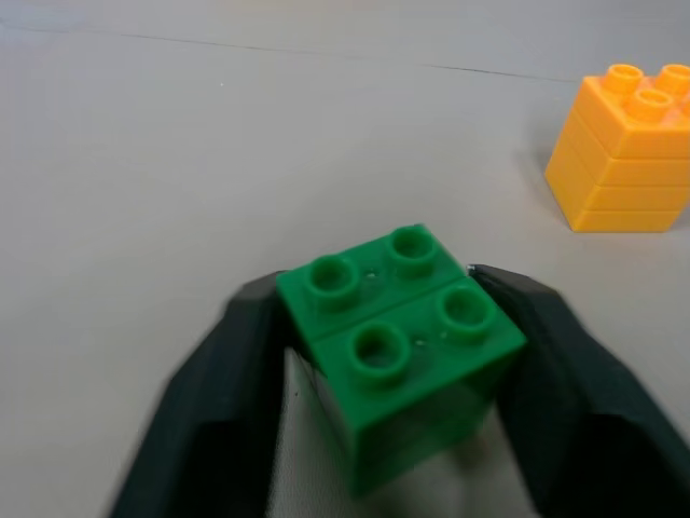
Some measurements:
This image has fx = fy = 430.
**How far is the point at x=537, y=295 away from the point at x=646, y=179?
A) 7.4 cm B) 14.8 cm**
A

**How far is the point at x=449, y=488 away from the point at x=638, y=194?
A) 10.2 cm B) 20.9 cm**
A

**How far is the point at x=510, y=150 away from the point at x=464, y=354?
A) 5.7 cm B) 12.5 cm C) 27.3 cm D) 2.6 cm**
B

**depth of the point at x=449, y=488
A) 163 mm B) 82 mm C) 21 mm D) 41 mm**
B

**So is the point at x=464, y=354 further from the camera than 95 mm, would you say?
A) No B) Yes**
A

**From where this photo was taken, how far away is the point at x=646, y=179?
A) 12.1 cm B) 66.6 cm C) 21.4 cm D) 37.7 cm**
A

